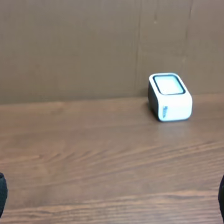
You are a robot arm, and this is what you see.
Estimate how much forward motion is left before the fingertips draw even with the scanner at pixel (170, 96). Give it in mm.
397 millimetres
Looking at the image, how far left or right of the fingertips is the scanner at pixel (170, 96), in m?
0.151 metres to the right
